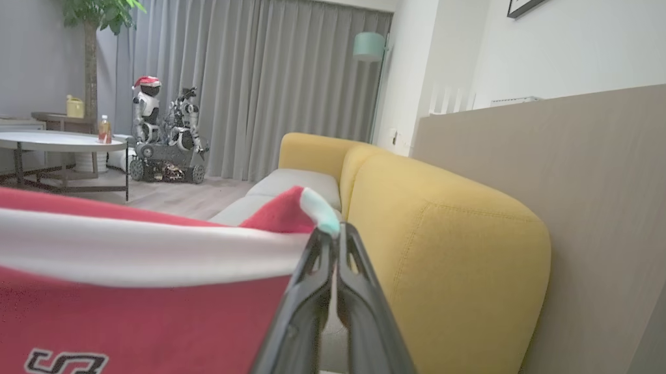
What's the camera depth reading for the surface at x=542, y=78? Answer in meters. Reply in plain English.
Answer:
From the viewpoint of this photo, the surface at x=542, y=78 is 1.18 meters away.
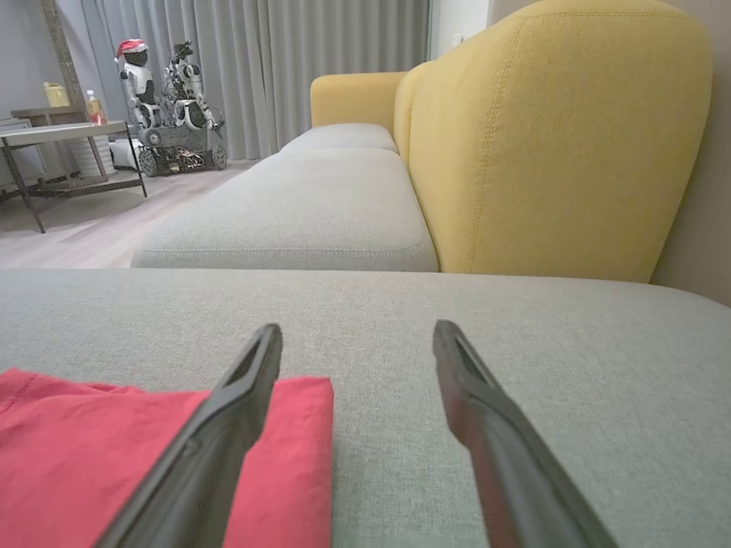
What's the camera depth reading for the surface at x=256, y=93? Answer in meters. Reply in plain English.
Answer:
From the viewpoint of this photo, the surface at x=256, y=93 is 3.53 meters away.
